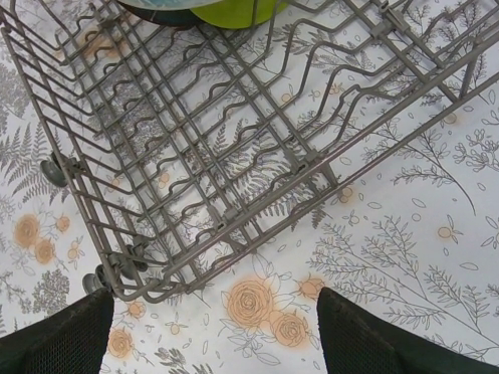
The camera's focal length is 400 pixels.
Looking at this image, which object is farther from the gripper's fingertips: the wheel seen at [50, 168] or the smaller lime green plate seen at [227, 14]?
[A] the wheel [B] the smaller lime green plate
B
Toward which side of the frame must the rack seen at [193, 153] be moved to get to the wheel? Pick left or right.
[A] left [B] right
A
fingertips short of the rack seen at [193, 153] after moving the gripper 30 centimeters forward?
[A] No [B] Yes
A
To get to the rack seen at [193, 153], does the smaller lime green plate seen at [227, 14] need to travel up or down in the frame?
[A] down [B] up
A
